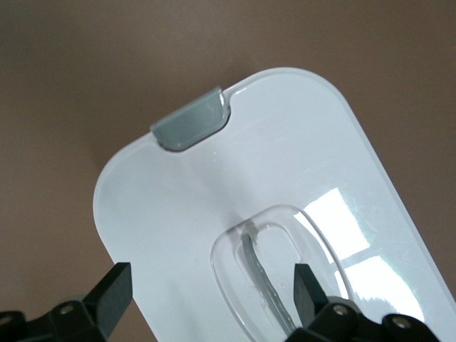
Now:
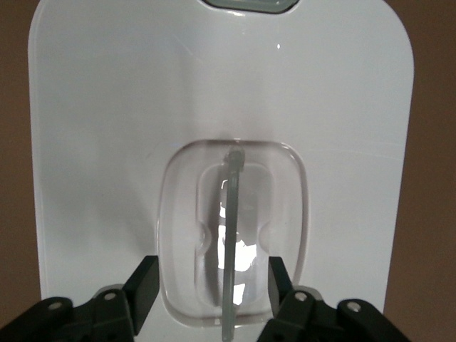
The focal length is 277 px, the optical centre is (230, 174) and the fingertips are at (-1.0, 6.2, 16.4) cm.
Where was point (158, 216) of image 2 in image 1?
[224, 295]
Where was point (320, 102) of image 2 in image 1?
[286, 162]
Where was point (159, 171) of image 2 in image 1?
[208, 267]
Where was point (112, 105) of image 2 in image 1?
[158, 243]
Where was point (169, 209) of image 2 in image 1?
[230, 288]
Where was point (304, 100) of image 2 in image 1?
[275, 168]
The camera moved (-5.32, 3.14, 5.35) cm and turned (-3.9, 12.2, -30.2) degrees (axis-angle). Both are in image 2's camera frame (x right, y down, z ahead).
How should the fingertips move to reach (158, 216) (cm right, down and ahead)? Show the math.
In image 1: (224, 295)
Lens distortion: small
Without the rotation = (224, 295) rotated by (3.9, -12.2, 30.2) degrees = (110, 244)
Parallax in x = 110 - 158 = -48 px
Pixels from centre = 110 - 230 = -120 px
Depth = (focal length × move right - pixels from centre × move ahead) / parallax = (277 × (-5.32) - (-120) × 5.35) / (-48) = (-1473.64 - (-642)) / (-48) = -831.64 / (-48) = 17.3 cm
Right of the camera = (x - centre x) × depth / focal length = (158 - 230) × 17.3 / 277 = -4.5 cm
Down from the camera = (y - centre y) × depth / focal length = (216 - 174) × 17.3 / 277 = 2.6 cm
Offset = (right, down, depth) - fingertips = (-4.5, 2.6, 17.3) - (-1.0, 6.2, 16.4) = (-3.5, -3.6, 0.9) cm
Between the fingers? no
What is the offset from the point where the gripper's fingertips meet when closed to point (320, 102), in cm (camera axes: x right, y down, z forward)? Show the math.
In image 1: (286, 162)
Lens distortion: small
Without the rotation = (286, 162) rotated by (3.9, -12.2, 30.2) degrees = (232, 159)
Parallax in x = 232 - 320 = -88 px
Pixels from centre = 232 - 230 = 2 px
Depth = (focal length × move right - pixels from centre × move ahead) / parallax = (277 × (-5.32) - 2 × 5.35) / (-88) = (-1473.64 - 10.7) / (-88) = -1484.34 / (-88) = 16.9 cm
Right of the camera = (x - centre x) × depth / focal length = (320 - 230) × 16.9 / 277 = 5.5 cm
Down from the camera = (y - centre y) × depth / focal length = (102 - 174) × 16.9 / 277 = -4.4 cm
Offset = (right, down, depth) - fingertips = (5.5, -4.4, 16.9) - (-1.0, 6.2, 16.4) = (6.5, -10.6, 0.5) cm
Between the fingers? no
